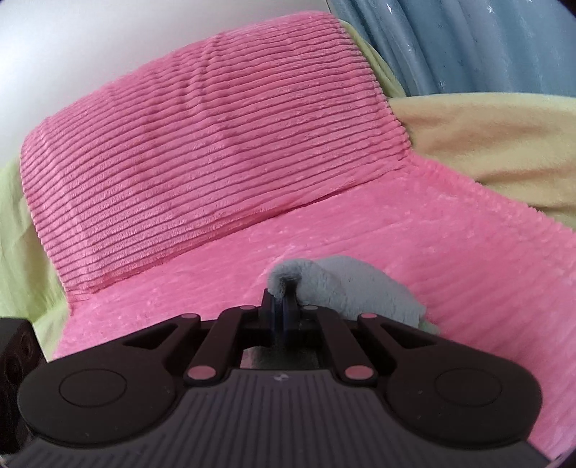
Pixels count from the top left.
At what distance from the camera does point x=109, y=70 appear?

559 millimeters

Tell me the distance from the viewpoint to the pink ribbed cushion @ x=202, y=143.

483 millimeters

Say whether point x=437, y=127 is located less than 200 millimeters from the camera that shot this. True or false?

false

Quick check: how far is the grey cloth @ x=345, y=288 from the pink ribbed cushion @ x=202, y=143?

440 millimeters

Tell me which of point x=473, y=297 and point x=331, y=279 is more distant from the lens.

point x=473, y=297

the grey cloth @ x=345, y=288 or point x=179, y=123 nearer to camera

the grey cloth @ x=345, y=288

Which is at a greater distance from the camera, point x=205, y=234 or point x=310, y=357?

point x=205, y=234

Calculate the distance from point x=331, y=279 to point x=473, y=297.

164 millimeters

